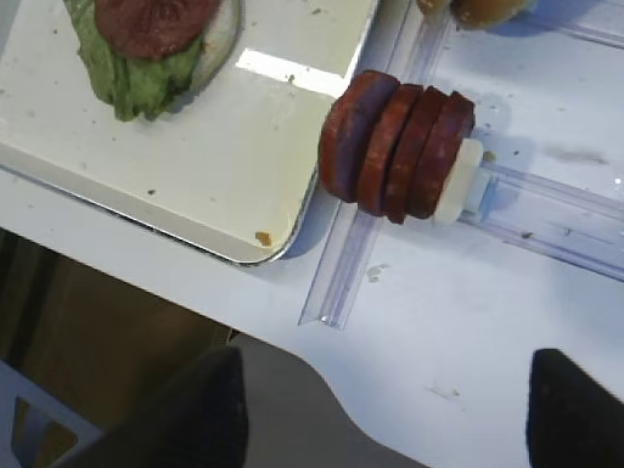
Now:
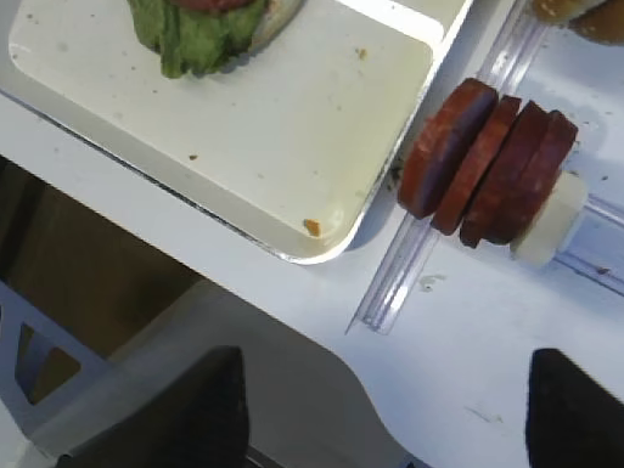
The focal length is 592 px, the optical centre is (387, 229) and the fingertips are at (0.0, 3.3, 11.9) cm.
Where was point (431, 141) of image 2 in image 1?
[336, 121]
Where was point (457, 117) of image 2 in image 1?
[358, 98]
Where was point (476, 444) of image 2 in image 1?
[438, 423]
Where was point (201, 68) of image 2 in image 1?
[150, 110]
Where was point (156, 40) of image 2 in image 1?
[109, 92]
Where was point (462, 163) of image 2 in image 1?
[371, 140]
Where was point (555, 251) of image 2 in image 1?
[463, 206]
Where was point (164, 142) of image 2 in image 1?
[125, 183]
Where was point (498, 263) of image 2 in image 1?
[433, 244]
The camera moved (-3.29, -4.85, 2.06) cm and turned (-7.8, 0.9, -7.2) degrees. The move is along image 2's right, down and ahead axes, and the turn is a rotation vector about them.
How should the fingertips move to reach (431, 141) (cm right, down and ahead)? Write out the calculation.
In image 1: (336, 121)
Lens distortion: small
Without the rotation = (336, 121) rotated by (7.8, -0.9, 7.2) degrees = (344, 29)
Parallax in y = 29 - 141 = -112 px
Pixels from centre = 29 - 229 = -200 px
Depth = (focal length * move down - pixels from centre * move ahead) / parallax = (592 * (-4.85) - (-200) * 2.06) / (-112) = (-2871.2 - (-412)) / (-112) = -2459.2 / (-112) = 22.0 cm
Right of the camera = (x - centre x) * depth / focal length = (431 - 387) * 22.0 / 592 = 1.6 cm
Down from the camera = (y - centre y) * depth / focal length = (141 - 229) * 22.0 / 592 = -3.3 cm
From the fingertips = (right, down, depth) - fingertips = (1.6, -3.3, 22.0) - (0.0, 3.3, 11.9) = (1.6, -6.6, 10.1) cm
Would closing now pinch that exact spot? no
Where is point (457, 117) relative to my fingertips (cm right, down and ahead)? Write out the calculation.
In image 1: (358, 98)
Lens distortion: small
Without the rotation = (358, 98) rotated by (7.8, -0.9, 7.2) degrees = (370, 7)
Parallax in y = 7 - 117 = -110 px
Pixels from centre = 7 - 229 = -222 px
Depth = (focal length * move down - pixels from centre * move ahead) / parallax = (592 * (-4.85) - (-222) * 2.06) / (-110) = (-2871.2 - (-457.32)) / (-110) = -2413.88 / (-110) = 21.9 cm
Right of the camera = (x - centre x) * depth / focal length = (457 - 387) * 21.9 / 592 = 2.6 cm
Down from the camera = (y - centre y) * depth / focal length = (117 - 229) * 21.9 / 592 = -4.1 cm
From the fingertips = (right, down, depth) - fingertips = (2.6, -4.1, 21.9) - (0.0, 3.3, 11.9) = (2.6, -7.4, 10.0) cm
Would closing now pinch that exact spot? no
